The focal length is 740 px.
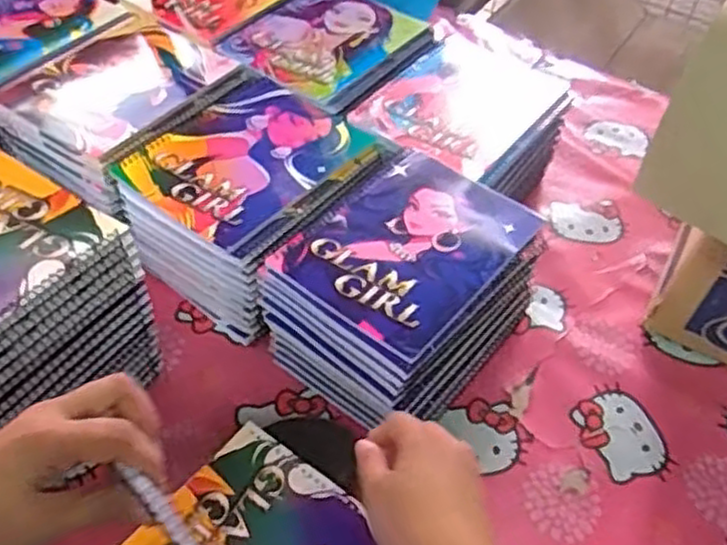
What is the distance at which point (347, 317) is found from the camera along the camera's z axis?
1.835ft

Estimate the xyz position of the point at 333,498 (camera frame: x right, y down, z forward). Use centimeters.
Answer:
(-2.1, 16.2, 52.3)

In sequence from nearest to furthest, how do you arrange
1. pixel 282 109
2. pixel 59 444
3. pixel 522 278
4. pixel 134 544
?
pixel 59 444, pixel 134 544, pixel 522 278, pixel 282 109

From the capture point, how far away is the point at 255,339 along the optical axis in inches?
26.35

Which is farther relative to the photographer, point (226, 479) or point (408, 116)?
point (408, 116)

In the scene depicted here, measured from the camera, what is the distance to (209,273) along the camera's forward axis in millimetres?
643

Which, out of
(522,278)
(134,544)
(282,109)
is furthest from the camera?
(282,109)

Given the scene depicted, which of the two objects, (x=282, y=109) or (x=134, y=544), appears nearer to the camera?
(x=134, y=544)

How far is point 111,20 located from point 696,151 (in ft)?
2.001

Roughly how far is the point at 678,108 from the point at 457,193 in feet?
0.643

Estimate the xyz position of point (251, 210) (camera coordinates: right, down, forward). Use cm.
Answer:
(-9.5, -5.2, 62.9)

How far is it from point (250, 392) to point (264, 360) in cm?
3.7

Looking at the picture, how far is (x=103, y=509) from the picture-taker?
1.196 ft

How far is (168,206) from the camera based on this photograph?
63.0 cm

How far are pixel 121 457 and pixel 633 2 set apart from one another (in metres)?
1.704

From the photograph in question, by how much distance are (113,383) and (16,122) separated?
1.340 ft

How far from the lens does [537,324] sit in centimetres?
71.1

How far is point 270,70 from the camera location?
0.769 metres

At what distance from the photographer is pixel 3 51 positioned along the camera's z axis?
2.512 ft

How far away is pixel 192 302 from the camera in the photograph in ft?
2.301

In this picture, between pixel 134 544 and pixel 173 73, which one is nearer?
pixel 134 544

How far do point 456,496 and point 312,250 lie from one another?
0.867ft

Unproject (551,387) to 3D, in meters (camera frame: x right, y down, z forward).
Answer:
(0.169, 0.104, 0.667)
